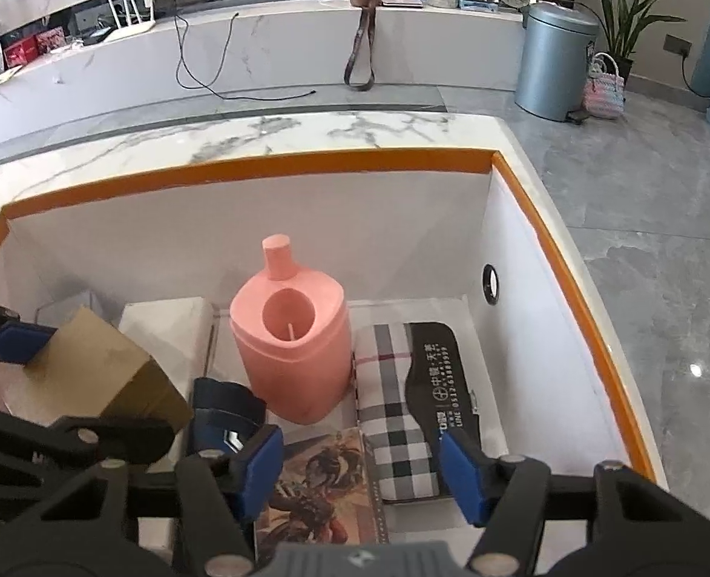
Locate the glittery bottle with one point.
Can't see any glittery bottle.
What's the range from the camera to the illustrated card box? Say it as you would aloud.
Eighteen centimetres.
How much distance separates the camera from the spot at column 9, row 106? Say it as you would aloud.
One hundred forty-seven centimetres.
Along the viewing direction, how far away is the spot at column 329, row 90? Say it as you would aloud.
One hundred fifty-six centimetres.
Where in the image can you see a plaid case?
column 410, row 399
